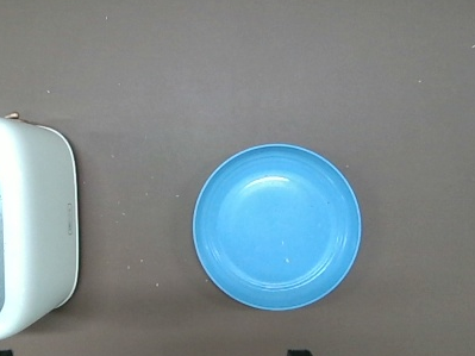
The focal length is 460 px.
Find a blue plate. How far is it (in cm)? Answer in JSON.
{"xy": [276, 216], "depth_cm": 56.4}
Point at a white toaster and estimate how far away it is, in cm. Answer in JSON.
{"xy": [6, 170], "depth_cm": 43.7}
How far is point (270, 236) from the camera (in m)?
0.565
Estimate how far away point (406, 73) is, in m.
0.558
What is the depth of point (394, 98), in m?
0.559
